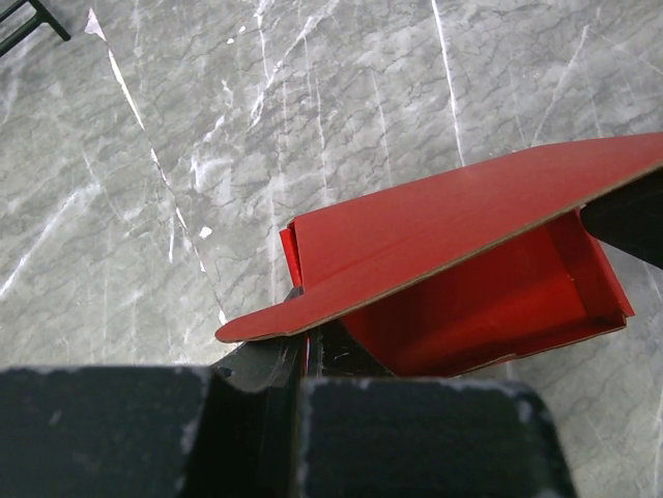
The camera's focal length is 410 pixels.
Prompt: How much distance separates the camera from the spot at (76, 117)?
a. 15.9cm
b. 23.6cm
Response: b

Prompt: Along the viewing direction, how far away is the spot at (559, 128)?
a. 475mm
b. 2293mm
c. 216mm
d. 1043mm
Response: c

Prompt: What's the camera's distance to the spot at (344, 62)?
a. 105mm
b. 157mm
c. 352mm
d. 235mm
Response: d

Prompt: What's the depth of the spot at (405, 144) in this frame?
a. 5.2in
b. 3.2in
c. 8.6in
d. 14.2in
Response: c

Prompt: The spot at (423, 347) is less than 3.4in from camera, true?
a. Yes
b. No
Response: b

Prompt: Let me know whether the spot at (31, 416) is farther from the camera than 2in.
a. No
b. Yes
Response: a

